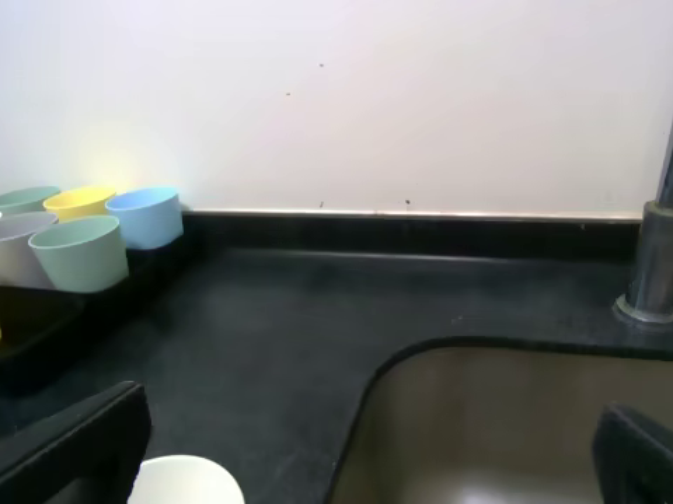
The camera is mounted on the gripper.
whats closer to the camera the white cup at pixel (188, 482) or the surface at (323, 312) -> The white cup at pixel (188, 482).
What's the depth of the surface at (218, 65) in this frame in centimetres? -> Around 49.0 centimetres.
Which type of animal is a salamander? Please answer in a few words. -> An amphibian
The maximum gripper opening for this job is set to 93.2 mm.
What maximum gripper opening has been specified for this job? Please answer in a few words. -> 93.2 mm
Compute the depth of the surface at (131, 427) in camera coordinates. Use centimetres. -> Around 9.4 centimetres.
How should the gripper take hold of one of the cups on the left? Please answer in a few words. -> Gently, by opposite sides
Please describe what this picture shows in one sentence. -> The picture shows a dark countertop with a sink on the right, several pastel-coloured cups grouped on the left, and a white object near the bottom, all in front of a pale wall.
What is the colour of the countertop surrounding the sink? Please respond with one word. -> Black
